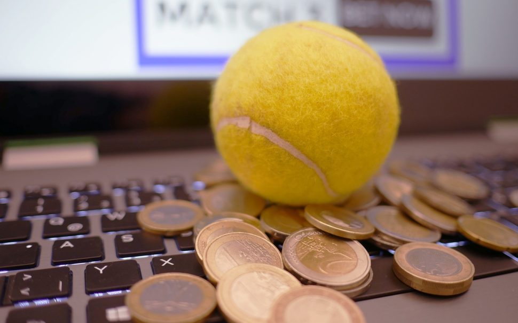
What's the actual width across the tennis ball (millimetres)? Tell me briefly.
I'd estimate 62 millimeters.
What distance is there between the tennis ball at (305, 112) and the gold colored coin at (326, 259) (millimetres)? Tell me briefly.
Best guess: 47 millimeters.
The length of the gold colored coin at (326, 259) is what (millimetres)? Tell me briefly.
It measures roughly 27 millimeters.
